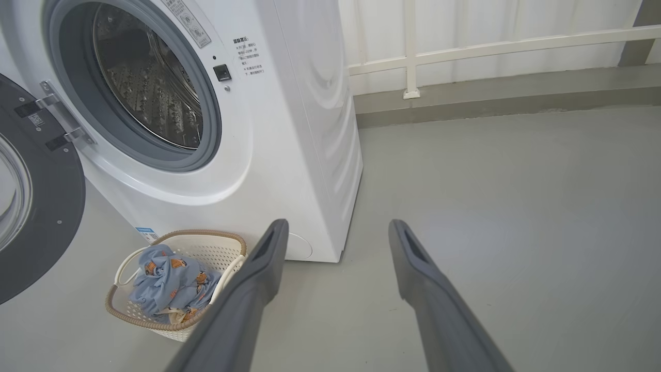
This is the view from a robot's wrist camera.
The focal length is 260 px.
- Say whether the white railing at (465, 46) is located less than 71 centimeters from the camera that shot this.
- no
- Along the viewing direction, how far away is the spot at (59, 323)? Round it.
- about 64 centimeters
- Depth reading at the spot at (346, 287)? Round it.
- about 55 centimeters
